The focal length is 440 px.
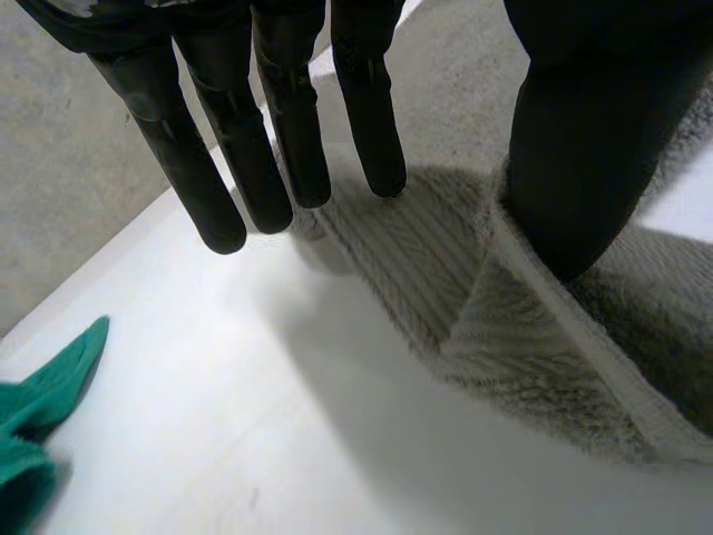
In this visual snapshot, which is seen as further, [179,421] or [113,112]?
[113,112]

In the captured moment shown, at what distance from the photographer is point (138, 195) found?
609 millimetres

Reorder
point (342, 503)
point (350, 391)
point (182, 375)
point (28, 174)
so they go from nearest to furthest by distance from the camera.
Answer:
1. point (342, 503)
2. point (350, 391)
3. point (182, 375)
4. point (28, 174)

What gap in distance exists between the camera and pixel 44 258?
0.58 m

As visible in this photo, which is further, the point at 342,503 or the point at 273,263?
the point at 273,263

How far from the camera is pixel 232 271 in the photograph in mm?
266

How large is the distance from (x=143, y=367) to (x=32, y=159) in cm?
45.5

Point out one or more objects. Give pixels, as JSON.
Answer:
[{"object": "hem", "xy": [535, 336]}]

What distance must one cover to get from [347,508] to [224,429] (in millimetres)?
69

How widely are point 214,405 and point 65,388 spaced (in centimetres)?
14.1

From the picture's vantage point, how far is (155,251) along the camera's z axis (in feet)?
1.32

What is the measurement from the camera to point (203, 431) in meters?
0.18

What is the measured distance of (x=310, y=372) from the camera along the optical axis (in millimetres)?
168

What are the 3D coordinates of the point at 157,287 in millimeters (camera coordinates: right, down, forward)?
(-150, 12, 327)

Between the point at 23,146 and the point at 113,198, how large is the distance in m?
0.11

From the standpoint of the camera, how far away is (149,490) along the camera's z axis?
17.0 centimetres

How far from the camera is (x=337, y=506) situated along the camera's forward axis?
0.12m

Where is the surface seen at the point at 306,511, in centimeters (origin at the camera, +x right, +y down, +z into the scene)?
(-1.5, 7.1, 12.8)
